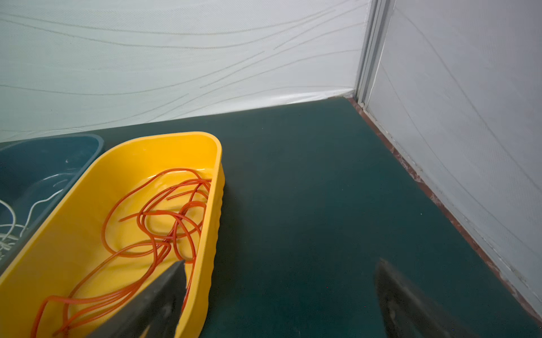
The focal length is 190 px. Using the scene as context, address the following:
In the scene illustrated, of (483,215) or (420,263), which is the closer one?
(420,263)

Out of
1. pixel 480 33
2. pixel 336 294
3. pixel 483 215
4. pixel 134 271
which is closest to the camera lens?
pixel 336 294

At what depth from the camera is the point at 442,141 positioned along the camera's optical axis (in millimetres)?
296

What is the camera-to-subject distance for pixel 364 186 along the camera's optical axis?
274mm

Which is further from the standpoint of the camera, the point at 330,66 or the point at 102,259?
the point at 330,66

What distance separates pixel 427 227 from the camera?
9.00 inches

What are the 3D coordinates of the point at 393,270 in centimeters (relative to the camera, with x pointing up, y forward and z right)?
(-4.4, 8.3, 5.0)

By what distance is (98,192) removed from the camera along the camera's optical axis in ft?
0.77

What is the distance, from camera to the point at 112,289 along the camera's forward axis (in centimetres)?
19.7

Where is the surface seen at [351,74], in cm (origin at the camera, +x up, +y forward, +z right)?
(20.2, 46.3, 17.4)

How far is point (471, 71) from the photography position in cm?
24.4

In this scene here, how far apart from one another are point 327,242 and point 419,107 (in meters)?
0.28

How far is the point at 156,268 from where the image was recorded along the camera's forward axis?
20.9 cm

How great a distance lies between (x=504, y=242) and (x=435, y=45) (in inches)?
10.51

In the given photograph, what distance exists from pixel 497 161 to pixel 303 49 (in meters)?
0.36

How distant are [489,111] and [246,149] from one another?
13.27 inches

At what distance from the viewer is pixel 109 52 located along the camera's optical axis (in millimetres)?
347

